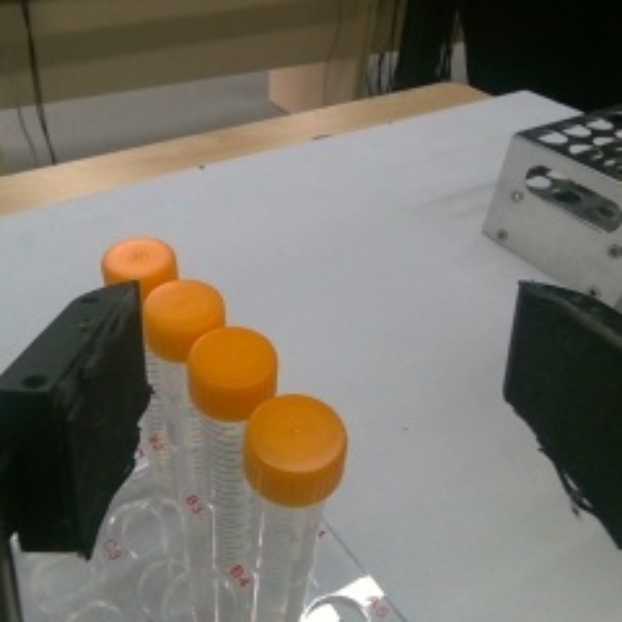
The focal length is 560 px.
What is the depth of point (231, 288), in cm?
34.1
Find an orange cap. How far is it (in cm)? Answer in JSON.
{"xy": [294, 447], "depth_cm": 11.0}
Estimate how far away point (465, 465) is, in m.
0.250
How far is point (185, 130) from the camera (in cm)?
212.8
